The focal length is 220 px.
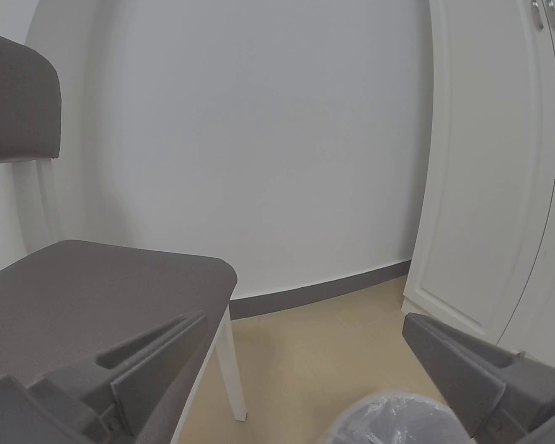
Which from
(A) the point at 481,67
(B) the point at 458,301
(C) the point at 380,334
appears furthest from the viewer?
(C) the point at 380,334

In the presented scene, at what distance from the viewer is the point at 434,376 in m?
0.058

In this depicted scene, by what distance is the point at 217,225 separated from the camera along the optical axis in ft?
2.184

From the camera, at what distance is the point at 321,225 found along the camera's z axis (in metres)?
0.777

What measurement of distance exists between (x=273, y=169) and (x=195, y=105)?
29.7 cm

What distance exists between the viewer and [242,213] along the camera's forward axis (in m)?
0.677

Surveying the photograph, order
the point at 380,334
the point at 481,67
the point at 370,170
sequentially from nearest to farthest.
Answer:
the point at 481,67 < the point at 380,334 < the point at 370,170

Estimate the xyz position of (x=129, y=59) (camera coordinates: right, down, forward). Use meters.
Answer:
(-0.423, -0.436, 0.443)

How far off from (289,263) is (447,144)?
67.4 cm

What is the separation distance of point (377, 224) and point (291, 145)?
1.660ft

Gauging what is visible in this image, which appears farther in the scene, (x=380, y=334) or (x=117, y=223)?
(x=380, y=334)

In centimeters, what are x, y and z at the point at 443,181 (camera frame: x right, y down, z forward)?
(52.1, -12.6, 55.3)

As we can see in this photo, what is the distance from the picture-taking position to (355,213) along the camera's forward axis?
80.8cm

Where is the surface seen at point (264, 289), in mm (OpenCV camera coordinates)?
(-50, 249, 786)

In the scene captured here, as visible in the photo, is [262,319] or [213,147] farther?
[262,319]

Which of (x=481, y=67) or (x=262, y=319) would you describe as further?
(x=262, y=319)

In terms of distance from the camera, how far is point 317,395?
484 mm

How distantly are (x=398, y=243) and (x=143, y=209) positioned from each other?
1044 millimetres

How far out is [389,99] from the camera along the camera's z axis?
0.701 meters

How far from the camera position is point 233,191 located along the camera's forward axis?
64.8 cm

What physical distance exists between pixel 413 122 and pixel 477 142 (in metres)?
0.404

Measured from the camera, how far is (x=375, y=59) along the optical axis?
0.633m

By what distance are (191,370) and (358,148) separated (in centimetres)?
78.6
